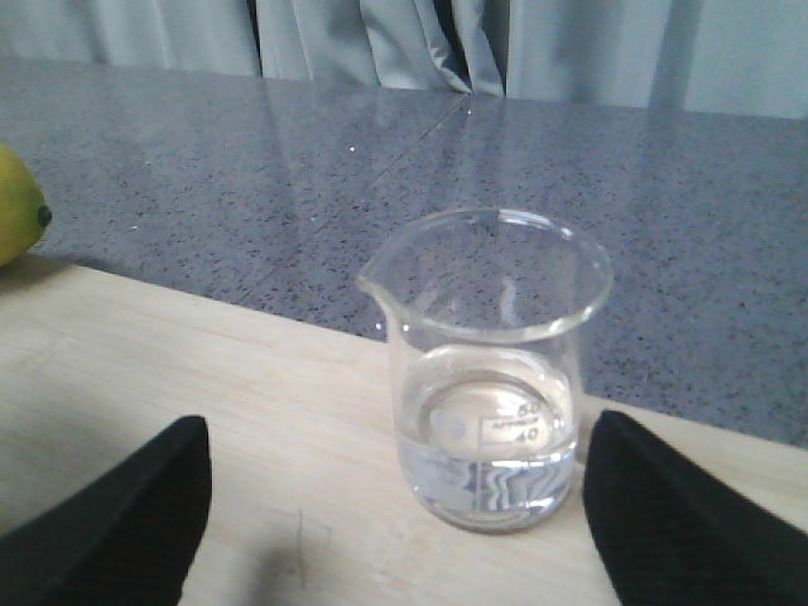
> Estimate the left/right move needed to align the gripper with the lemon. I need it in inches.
left: 5.7 in
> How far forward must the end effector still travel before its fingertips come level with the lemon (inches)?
approx. 5.3 in
